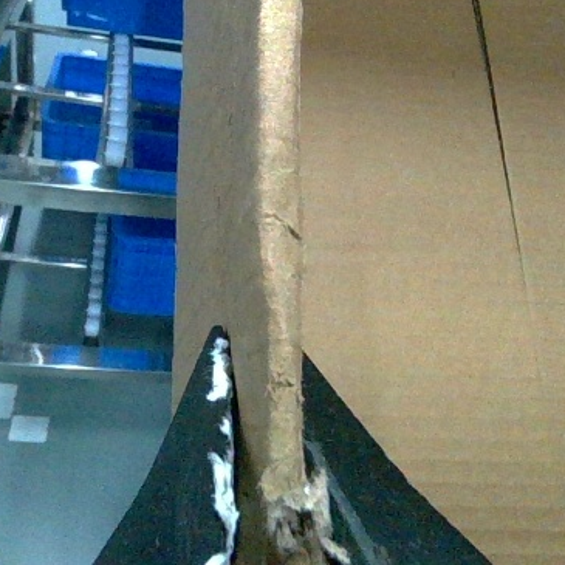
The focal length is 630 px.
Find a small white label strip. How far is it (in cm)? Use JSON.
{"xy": [30, 429], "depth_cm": 112.5}
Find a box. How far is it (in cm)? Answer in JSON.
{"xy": [426, 169], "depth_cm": 28.9}
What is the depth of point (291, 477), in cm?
7.1
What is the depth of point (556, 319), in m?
0.27
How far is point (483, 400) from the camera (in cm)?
25.5
